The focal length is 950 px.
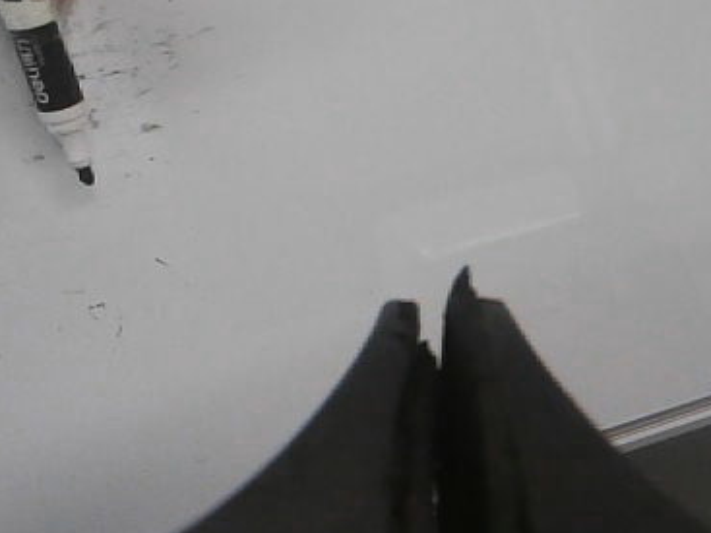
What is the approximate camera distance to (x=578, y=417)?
0.295 ft

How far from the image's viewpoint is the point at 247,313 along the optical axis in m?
0.383

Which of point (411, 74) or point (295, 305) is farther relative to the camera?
point (295, 305)

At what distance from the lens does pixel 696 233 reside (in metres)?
0.407

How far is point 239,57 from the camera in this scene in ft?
1.073

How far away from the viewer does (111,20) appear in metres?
0.314

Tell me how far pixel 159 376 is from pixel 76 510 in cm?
7.2

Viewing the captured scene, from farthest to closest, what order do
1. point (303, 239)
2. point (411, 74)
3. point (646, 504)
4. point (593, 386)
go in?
point (593, 386), point (303, 239), point (411, 74), point (646, 504)

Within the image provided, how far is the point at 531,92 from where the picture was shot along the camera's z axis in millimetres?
353

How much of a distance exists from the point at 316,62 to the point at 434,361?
0.749 feet

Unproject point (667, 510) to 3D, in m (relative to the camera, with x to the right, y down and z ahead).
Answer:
(0.024, 0.019, 0.075)

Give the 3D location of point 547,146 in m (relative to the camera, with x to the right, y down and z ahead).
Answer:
(0.075, -0.047, 0.368)

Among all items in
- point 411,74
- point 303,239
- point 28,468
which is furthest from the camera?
point 28,468

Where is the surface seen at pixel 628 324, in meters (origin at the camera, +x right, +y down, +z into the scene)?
(0.124, 0.027, 0.428)

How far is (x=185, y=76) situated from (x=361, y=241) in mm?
95

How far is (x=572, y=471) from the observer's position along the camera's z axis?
0.262 ft

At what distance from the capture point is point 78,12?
31.1 cm

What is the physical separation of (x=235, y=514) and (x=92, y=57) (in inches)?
10.67

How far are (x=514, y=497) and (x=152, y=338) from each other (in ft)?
1.038

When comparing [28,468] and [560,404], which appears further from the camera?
[28,468]

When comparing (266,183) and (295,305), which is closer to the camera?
(266,183)

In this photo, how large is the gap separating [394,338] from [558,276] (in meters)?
0.304

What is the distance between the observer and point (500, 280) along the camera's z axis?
39.9 cm
